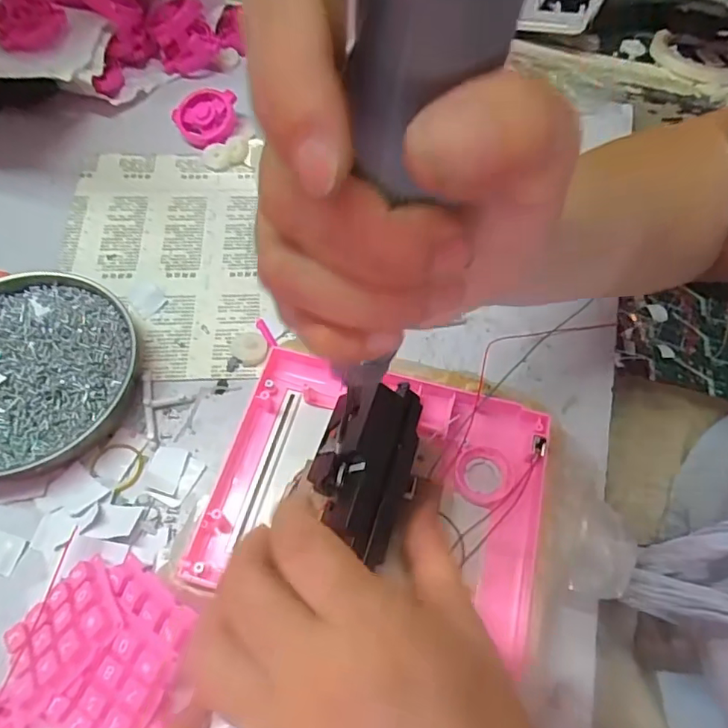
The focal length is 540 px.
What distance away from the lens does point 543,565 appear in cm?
27.2

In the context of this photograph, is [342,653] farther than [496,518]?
No

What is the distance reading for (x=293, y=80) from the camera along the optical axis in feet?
0.335

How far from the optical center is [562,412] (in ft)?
1.139

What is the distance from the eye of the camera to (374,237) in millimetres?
123

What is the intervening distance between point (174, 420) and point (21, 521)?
9.7 centimetres

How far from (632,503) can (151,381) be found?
334mm

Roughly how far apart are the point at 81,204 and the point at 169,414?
197 mm

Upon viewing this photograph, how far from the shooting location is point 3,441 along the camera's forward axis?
1.049 ft

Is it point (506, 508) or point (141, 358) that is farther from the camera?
point (141, 358)

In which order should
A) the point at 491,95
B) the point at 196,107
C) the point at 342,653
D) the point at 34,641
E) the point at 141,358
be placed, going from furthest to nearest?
the point at 196,107, the point at 141,358, the point at 34,641, the point at 342,653, the point at 491,95

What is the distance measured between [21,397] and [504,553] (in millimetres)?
296

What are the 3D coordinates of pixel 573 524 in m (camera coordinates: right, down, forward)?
(0.107, 0.082, 0.277)

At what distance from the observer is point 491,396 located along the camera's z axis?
0.989 feet

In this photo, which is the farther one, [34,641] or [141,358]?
[141,358]

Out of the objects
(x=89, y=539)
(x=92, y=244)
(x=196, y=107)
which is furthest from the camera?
(x=196, y=107)

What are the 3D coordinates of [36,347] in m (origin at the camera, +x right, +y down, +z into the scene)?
(-0.208, -0.010, 0.345)

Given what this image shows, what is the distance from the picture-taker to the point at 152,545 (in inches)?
11.78

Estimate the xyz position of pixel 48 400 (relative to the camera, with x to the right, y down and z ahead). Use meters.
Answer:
(-0.193, 0.023, 0.334)

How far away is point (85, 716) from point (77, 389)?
0.178 metres

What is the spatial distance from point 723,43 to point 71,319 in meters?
0.617

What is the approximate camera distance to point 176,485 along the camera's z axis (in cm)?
31.7

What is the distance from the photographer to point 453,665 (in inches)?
7.00
